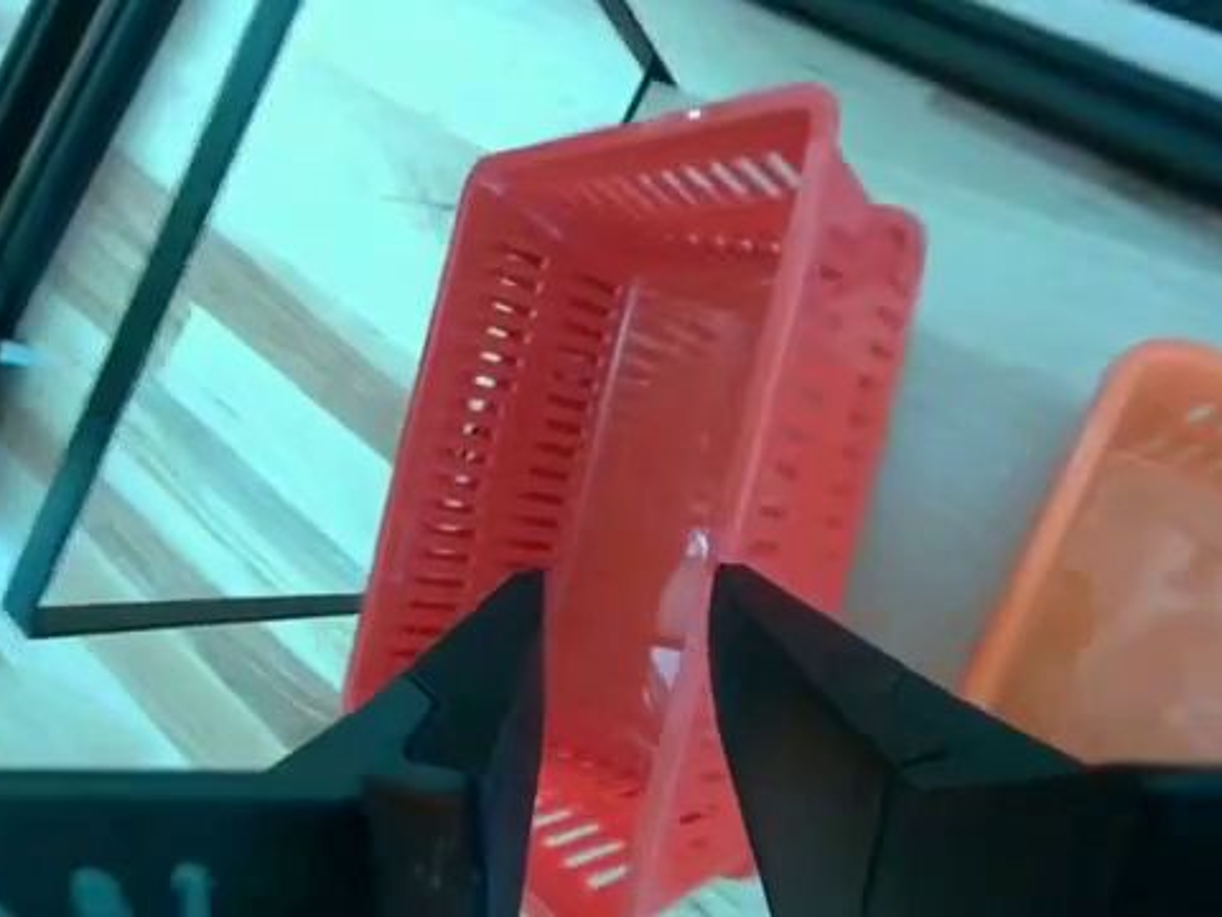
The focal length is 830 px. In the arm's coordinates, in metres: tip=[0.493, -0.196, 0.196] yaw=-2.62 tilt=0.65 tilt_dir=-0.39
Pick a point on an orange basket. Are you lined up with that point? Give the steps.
Orange basket: at (1162, 653)
Spot straight below the gripper: (818, 591)
Offset right in the image: about 0.097 m
Offset up in the image: about -0.019 m
Image right, in the arm's axes = (cos(yaw), sin(yaw)) = (cos(-2.62), sin(-2.62)) = (-0.867, -0.498)
Image up, in the arm's axes = (-sin(yaw), cos(yaw)) = (0.498, -0.867)
Move = offset right * image right + offset up * image up = 0.097 * (-0.867, -0.498) + (-0.019) * (0.498, -0.867) = (-0.094, -0.032) m
New position = tip + move = (0.493, -0.196) + (-0.094, -0.032) = (0.399, -0.228) m
Distance to move = sqrt((-0.094)^2 + (-0.032)^2) = 0.099 m
Lined up (within 0.02 m)? 0.099 >= 0.02, so no
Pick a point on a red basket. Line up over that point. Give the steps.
Red basket: at (647, 416)
Spot straight below the gripper: (818, 591)
Offset right in the image: about -0.043 m
Offset up in the image: about 0.054 m
Image right, in the arm's axes = (cos(yaw), sin(yaw)) = (cos(-2.62), sin(-2.62)) = (-0.867, -0.498)
Image up, in the arm's axes = (-sin(yaw), cos(yaw)) = (0.498, -0.867)
Move = offset right * image right + offset up * image up = -0.043 * (-0.867, -0.498) + 0.054 * (0.498, -0.867) = (0.064, -0.025) m
New position = tip + move = (0.493, -0.196) + (0.064, -0.025) = (0.557, -0.221) m
Distance to move = sqrt(0.064^2 + (-0.025)^2) = 0.069 m
Lined up before moving (within 0.02 m)? 0.069 >= 0.02, so no
